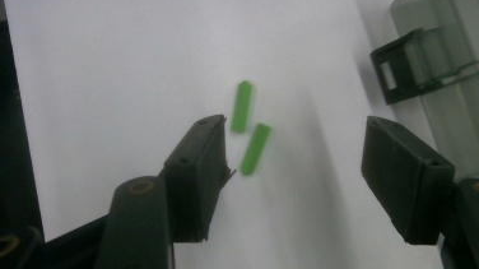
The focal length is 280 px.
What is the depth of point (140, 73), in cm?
13.8
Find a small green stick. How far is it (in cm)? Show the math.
Location: (261, 133)
Endpoints: (244, 175), (264, 126)
Apparent size = √((264 − 244)² + (175 − 126)²) = 53 px
Physical size ≈ 2.6 cm
Depth = focal length × physical size ÷ apparent size = 280 × 2.6 ÷ 53 = 13.7 cm
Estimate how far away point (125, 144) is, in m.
0.13
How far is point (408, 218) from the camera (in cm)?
7.3
